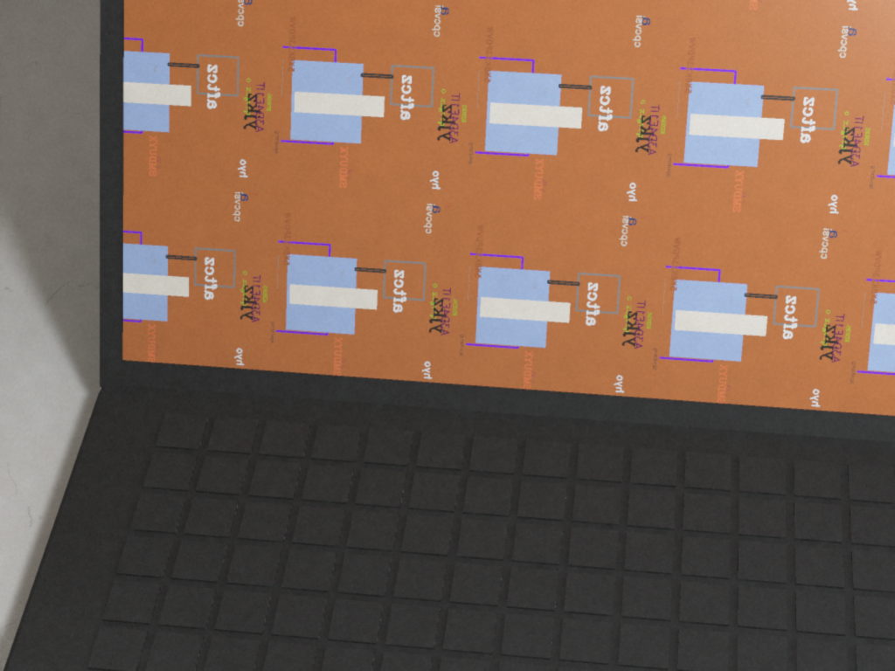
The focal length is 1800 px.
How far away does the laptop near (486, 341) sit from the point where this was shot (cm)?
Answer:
65.2 cm
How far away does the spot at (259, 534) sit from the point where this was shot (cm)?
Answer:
62.0 cm
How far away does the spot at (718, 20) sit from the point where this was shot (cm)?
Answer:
61.7 cm
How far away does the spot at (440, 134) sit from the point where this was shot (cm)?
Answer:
63.7 cm
